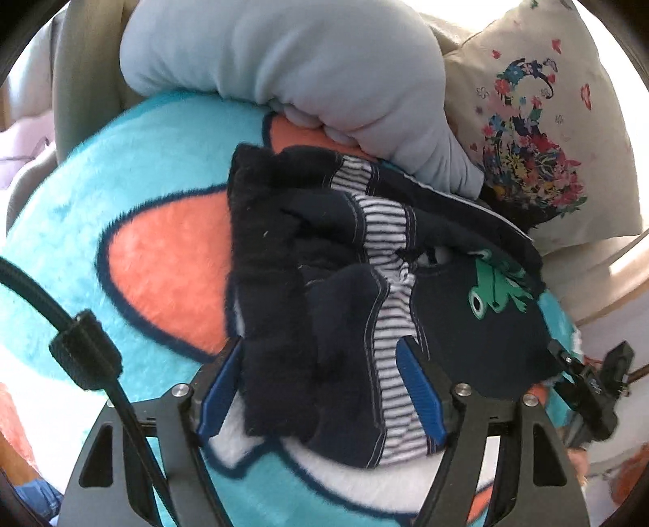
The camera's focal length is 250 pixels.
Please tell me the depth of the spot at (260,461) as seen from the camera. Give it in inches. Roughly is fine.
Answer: 4 in
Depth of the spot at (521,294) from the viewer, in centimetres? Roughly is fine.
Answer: 25 cm
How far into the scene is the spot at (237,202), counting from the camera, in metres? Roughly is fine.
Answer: 0.13 m
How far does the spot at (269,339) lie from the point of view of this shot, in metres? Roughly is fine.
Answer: 0.11 m
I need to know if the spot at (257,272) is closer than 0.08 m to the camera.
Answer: No
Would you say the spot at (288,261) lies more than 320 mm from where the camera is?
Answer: No
